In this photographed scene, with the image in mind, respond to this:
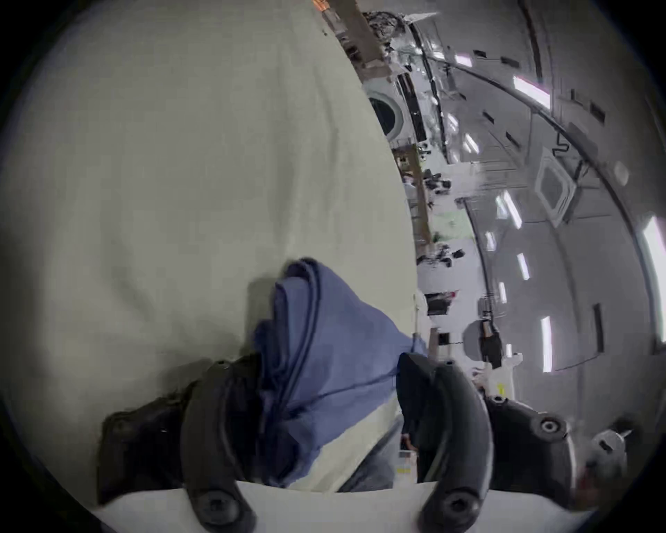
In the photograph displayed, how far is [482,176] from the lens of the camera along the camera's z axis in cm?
507.7

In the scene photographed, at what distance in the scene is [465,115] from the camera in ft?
18.064

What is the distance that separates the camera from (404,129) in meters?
1.183

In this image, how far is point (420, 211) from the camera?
1.924 meters

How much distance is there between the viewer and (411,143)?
1.282m

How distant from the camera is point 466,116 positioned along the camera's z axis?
5497 mm

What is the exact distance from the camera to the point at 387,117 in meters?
1.135
